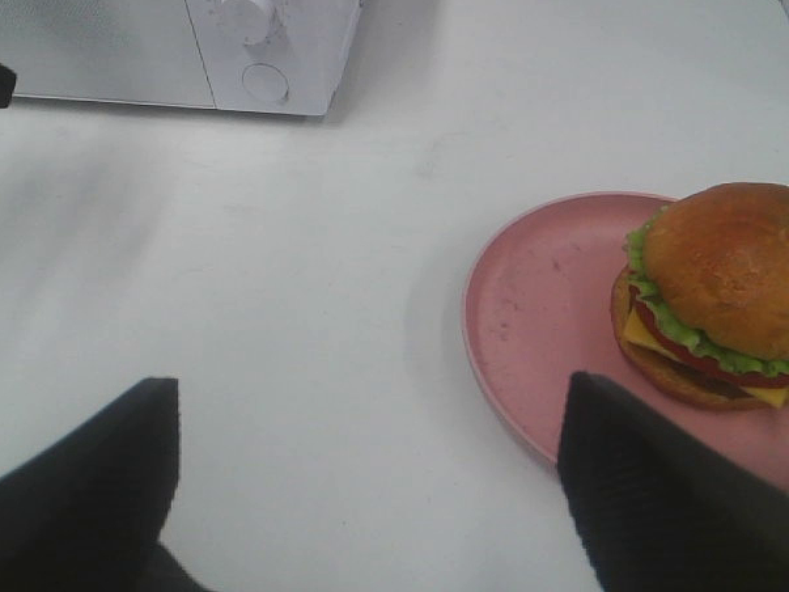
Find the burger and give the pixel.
[712, 297]
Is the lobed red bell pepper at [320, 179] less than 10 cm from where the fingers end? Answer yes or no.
This photo doesn't show any lobed red bell pepper.
